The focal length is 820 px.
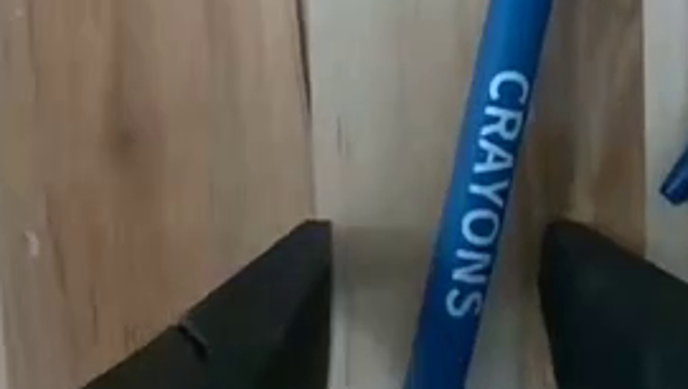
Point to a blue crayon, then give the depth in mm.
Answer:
[486, 138], 99 mm

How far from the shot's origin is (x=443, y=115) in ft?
0.356

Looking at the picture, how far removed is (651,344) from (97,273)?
7.4cm

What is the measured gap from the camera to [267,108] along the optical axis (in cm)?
11.0

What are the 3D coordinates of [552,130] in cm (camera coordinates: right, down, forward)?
(2.8, -0.8, 10.7)

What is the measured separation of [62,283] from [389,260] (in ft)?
0.149

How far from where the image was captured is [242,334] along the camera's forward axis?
0.075m

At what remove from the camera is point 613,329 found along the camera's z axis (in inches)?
3.28

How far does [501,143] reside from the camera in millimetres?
99

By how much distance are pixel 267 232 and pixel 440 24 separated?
0.119 ft

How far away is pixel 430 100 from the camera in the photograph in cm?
10.8

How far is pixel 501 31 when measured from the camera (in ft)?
0.322

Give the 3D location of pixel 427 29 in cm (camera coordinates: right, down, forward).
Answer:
(1.1, -2.2, 10.7)

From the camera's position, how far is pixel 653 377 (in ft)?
0.249

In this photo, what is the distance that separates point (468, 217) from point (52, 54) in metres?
0.060
